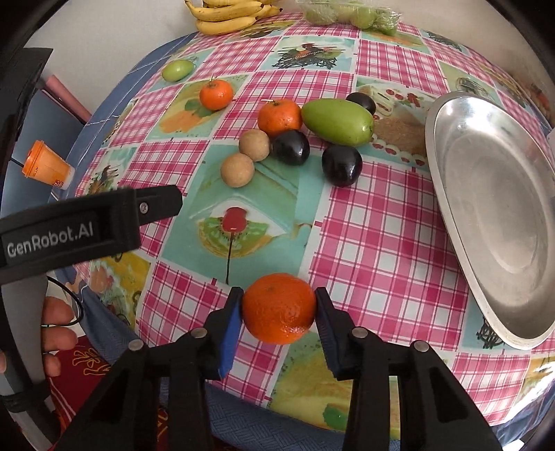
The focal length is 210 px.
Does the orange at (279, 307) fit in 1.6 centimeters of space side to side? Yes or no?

no

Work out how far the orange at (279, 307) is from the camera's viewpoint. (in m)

roughly 0.094 meters

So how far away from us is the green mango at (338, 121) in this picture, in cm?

roughly 12.6 centimeters

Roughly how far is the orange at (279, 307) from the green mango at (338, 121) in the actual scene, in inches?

roughly 4.9 inches

